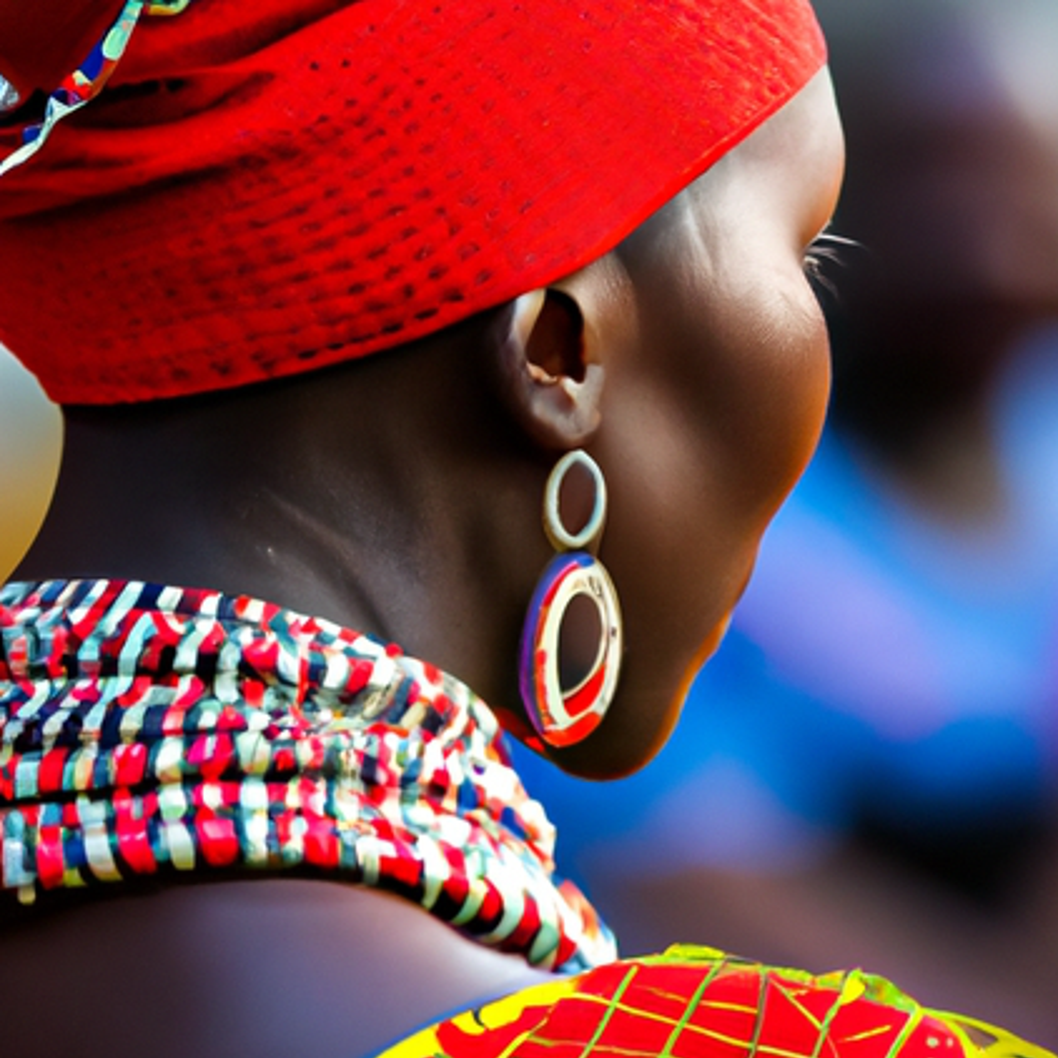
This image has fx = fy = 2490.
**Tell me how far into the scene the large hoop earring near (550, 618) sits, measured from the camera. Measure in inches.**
30.2 inches

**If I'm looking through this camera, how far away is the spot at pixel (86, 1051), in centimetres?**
65.2 centimetres

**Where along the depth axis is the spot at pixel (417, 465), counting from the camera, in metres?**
0.744 metres

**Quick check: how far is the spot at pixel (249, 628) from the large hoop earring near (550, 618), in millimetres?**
106 millimetres

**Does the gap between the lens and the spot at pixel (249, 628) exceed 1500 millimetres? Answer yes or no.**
no

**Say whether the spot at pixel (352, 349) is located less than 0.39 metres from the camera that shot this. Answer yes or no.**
no

